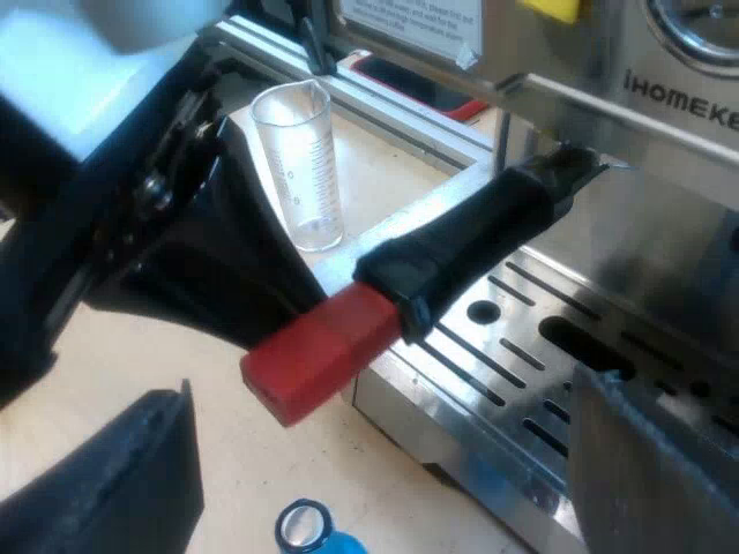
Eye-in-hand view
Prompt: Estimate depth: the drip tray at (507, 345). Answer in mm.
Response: 375 mm

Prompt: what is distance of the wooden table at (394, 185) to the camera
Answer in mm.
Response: 580 mm

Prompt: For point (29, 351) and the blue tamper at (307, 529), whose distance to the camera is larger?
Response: the blue tamper at (307, 529)

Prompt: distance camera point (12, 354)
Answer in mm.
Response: 139 mm

